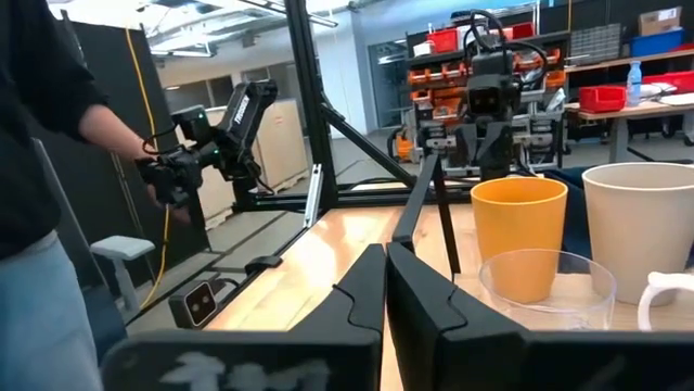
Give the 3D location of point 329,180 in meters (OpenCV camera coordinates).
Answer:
(-0.043, -0.038, 0.802)

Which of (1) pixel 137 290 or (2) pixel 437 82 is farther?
(1) pixel 137 290

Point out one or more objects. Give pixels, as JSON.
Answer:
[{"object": "clear glass", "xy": [548, 287]}, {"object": "person", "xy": [20, 179]}]

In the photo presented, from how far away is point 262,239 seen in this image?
10.003 ft

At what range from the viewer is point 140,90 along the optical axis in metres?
2.299

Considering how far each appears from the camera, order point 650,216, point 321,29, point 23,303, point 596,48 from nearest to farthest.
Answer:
point 650,216 < point 23,303 < point 596,48 < point 321,29

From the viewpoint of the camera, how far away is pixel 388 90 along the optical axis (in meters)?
5.225

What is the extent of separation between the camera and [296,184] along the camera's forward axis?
4649 millimetres

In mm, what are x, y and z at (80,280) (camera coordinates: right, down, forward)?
(-1007, 312, 1304)

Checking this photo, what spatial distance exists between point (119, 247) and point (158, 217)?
1442mm

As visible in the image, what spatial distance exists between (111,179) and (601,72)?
416.8 centimetres

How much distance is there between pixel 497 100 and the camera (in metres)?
0.483

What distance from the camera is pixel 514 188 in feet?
1.113

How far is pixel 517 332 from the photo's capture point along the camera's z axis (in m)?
0.037

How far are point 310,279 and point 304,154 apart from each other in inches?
172.76

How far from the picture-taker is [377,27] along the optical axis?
5.005m

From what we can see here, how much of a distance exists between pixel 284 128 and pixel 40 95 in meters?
3.959

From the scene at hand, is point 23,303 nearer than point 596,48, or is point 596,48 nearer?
point 23,303
